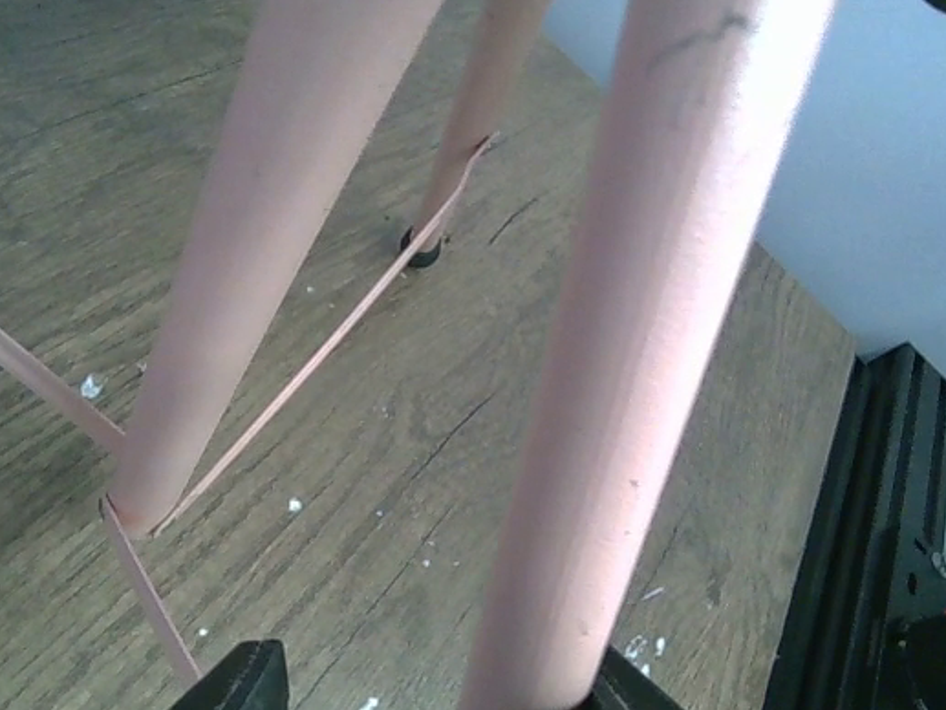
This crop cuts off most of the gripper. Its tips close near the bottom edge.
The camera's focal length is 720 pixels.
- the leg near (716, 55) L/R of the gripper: right
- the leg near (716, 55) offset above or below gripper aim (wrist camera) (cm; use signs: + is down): -7.4
